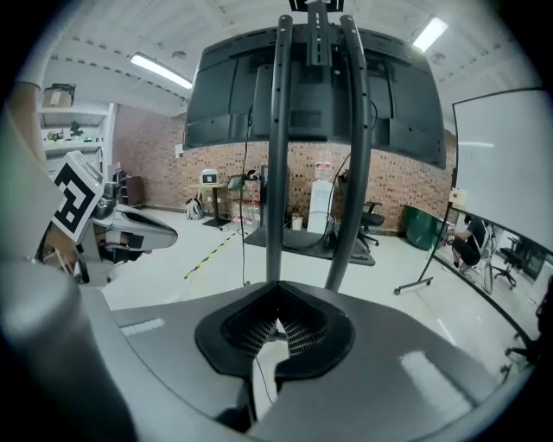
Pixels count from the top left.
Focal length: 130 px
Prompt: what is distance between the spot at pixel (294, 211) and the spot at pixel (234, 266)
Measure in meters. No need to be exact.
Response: 1.4

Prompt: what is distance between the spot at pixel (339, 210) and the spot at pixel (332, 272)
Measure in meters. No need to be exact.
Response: 2.0

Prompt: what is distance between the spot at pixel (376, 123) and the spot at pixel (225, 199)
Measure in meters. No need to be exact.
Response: 2.5

